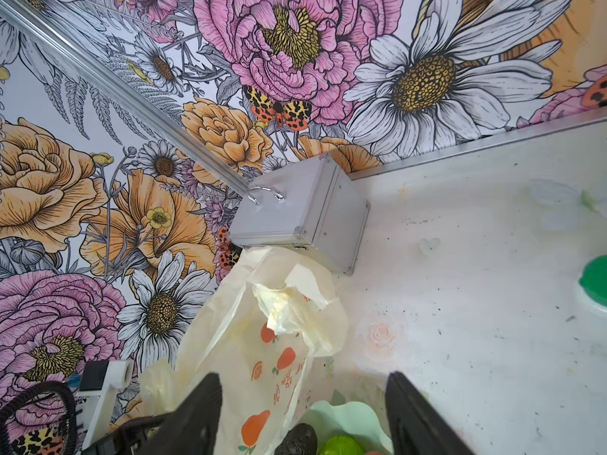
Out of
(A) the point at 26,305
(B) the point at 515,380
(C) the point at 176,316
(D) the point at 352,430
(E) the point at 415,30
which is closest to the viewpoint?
(B) the point at 515,380

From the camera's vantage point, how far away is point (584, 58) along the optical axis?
1.112ft

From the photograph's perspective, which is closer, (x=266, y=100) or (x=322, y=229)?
(x=322, y=229)

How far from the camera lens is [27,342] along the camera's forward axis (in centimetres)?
53.7

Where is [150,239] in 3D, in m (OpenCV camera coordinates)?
(-0.431, 0.033, 0.716)

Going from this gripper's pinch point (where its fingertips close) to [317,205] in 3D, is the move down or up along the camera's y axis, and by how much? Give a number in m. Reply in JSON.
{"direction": "up", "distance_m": 0.088}

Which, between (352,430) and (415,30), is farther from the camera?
(415,30)

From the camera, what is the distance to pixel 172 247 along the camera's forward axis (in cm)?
75.6

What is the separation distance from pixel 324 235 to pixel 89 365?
36.3cm

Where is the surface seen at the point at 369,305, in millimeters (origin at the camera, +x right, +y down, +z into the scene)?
(117, 131, 446)

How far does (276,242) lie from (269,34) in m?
0.34

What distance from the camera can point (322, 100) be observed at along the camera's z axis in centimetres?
52.3

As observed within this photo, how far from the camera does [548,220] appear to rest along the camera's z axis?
33.8 cm

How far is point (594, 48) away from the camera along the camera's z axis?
0.33m

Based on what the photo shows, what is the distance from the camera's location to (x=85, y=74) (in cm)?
64.0

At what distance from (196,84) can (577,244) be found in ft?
2.38

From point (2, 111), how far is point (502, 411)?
0.99 metres

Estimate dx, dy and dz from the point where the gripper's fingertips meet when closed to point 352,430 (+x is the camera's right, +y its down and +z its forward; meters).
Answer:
(0.068, 0.204, 0.243)

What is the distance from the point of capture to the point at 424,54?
15.55 inches

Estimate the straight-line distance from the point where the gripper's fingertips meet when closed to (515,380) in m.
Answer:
0.33

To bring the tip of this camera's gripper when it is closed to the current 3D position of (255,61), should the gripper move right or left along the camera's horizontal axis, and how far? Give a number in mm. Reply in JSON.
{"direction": "left", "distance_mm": 90}

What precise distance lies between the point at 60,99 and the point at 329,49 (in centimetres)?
63.5

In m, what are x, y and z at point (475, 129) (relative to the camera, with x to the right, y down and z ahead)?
(0.310, -0.164, 0.468)

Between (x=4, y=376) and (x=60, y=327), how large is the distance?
0.378 ft

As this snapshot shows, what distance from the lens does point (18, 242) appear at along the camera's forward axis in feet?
1.78

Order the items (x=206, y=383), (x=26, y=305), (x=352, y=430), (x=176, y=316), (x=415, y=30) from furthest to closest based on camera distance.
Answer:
(x=176, y=316), (x=26, y=305), (x=415, y=30), (x=352, y=430), (x=206, y=383)

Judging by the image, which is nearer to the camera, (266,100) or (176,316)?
(266,100)
